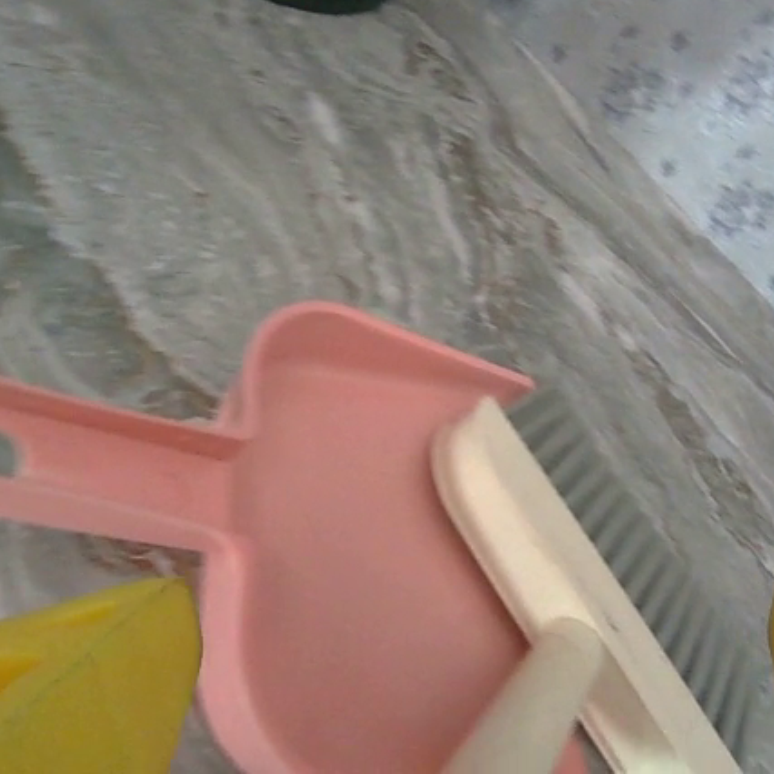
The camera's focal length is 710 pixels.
Does the cream handle lie on the left-hand or right-hand side of the gripper?
Answer:
Right.
Lateral offset direction of the pink dustpan relative to the TCP: left or right?
Answer:
Left.
From this vantage point, how far off is the cream handle? No need to be exact.
Answer:
7 inches.
Along the gripper's own up/down axis, how far is the cream handle from the gripper's pointing line? No need to be exact.
Answer:
Down 4 inches.
What forward advance puts the fingertips level with the pink dustpan? No need to be exact.
Answer:
3 inches.
In the gripper frame, how far must I translate up or down so I'm aligned with the pink dustpan? No need to be exact.
Answer:
Down 4 inches.
